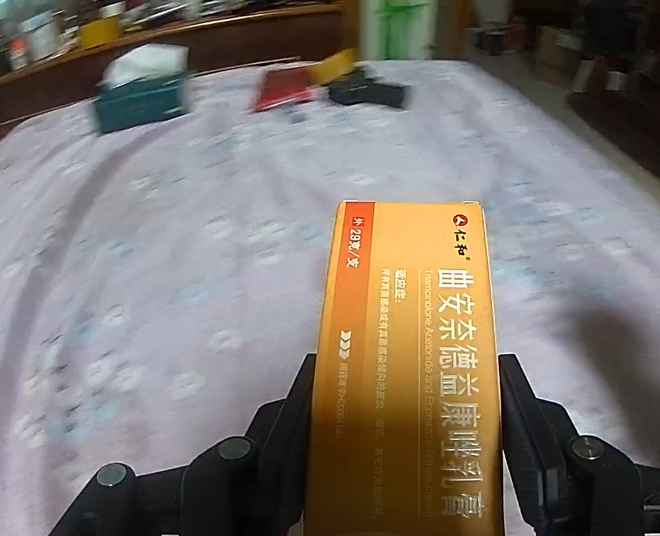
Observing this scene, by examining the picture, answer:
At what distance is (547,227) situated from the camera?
1.020 ft

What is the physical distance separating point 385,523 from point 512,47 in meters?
4.707

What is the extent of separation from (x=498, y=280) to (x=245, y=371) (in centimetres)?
17.1

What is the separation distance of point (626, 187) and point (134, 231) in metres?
0.466

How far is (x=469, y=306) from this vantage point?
0.359ft

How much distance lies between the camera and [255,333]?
255 mm

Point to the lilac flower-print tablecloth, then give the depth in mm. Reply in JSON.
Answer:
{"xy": [101, 279], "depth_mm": 303}

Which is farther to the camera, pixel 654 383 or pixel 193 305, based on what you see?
pixel 193 305

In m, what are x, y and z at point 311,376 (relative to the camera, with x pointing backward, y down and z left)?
(-0.106, 0.027, 0.005)

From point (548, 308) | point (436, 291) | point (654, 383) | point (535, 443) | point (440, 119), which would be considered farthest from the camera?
point (440, 119)

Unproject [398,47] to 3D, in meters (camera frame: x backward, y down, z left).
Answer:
(-1.022, -0.583, -0.162)

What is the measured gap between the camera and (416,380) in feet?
0.324

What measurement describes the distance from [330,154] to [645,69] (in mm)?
3293

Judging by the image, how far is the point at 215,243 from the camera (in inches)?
12.83

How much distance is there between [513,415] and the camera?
0.087 metres

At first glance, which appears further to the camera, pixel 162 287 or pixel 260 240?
pixel 260 240

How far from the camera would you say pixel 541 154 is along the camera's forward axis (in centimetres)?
40.8

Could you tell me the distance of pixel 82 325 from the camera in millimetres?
267
